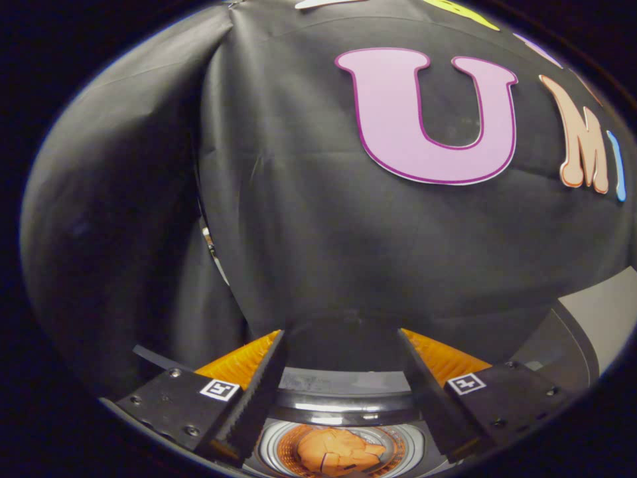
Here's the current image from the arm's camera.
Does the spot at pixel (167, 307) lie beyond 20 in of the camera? nope
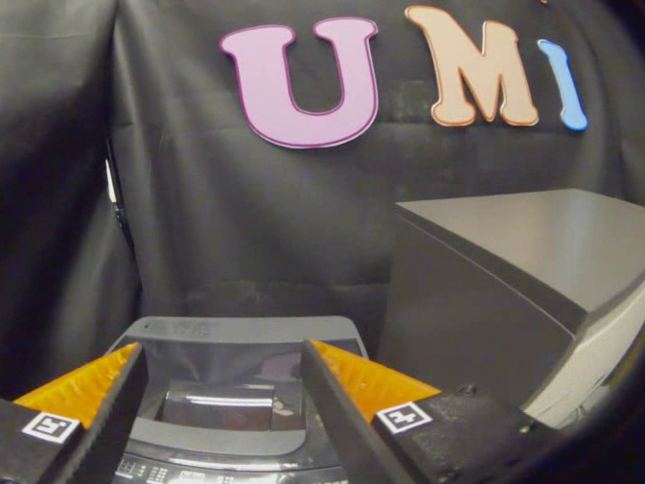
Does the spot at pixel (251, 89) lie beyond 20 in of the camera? nope
